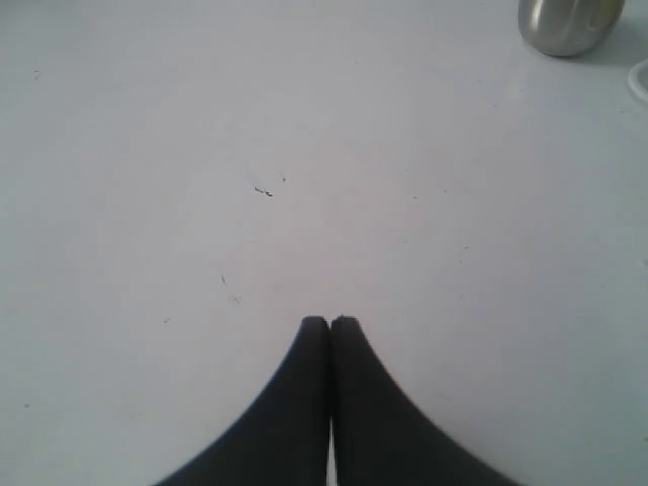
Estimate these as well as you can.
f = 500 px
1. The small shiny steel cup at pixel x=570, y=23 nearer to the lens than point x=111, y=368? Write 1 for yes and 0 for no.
0
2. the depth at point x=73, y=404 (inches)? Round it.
~9 inches
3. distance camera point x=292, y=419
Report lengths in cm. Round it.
~7 centimeters
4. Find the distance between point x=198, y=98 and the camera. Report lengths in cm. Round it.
~39 centimeters
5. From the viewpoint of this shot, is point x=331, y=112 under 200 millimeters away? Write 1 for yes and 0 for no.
0
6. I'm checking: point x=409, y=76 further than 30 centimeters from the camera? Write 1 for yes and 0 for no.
1
